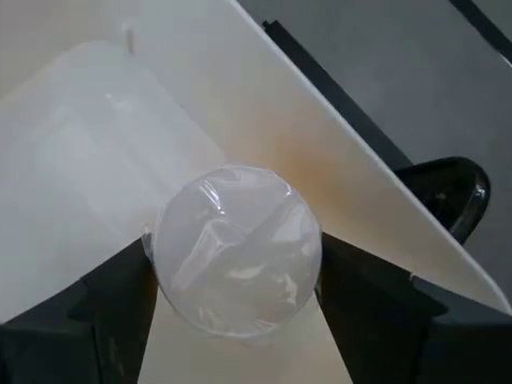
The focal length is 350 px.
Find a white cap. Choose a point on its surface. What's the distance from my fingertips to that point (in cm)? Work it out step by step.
Where the fingertips would meet: at (239, 252), depth ≈ 10.9 cm
White cap: at (238, 280), depth ≈ 8.8 cm
Ahead = object depth - fingertip depth = 8.8 - 10.9 = -2.1 cm
Right of the fingertips ≈ -0.2 cm
Down from the fingertips ≈ 0.4 cm
Distance = sqrt(ahead^2 + right^2 + down^2) = sqrt((-2.1)^2 + (-0.2)^2 + 0.4^2) = 2.1 cm
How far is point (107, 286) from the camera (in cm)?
7.1
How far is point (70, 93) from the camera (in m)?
0.17
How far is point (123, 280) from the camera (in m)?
0.07
